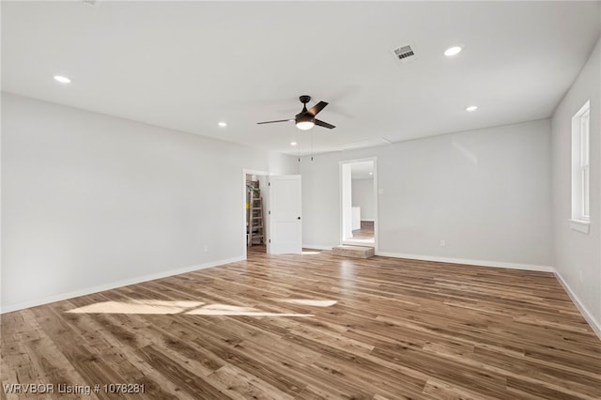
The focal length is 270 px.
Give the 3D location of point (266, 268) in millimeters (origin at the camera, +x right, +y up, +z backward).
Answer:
(-718, -1427, -5613)

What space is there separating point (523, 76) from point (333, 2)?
2.72 metres

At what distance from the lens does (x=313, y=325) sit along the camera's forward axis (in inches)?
114

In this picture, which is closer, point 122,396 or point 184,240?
point 122,396

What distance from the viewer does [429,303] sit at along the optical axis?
3.45m

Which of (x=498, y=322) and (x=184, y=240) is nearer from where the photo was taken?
(x=498, y=322)

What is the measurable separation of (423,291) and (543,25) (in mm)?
3294

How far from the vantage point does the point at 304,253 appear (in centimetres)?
726

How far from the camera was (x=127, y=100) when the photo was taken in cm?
377

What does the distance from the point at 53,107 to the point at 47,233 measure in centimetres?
178

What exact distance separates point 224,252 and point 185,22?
4.82 metres

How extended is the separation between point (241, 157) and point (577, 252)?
6.08m

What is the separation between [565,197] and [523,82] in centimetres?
181

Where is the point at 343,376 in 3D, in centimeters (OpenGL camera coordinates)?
(32, -133, -203)

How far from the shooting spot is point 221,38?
7.84ft

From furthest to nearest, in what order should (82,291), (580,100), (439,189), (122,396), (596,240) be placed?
(439,189) → (82,291) → (580,100) → (596,240) → (122,396)

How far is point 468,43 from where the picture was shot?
8.20ft

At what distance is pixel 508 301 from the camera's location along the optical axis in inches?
137

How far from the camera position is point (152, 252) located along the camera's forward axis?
485 centimetres

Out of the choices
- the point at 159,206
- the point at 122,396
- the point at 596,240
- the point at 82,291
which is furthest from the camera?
the point at 159,206

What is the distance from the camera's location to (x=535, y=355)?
7.40 ft

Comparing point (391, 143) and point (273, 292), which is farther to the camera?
point (391, 143)

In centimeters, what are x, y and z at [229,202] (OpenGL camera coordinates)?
(-166, -5, -626)
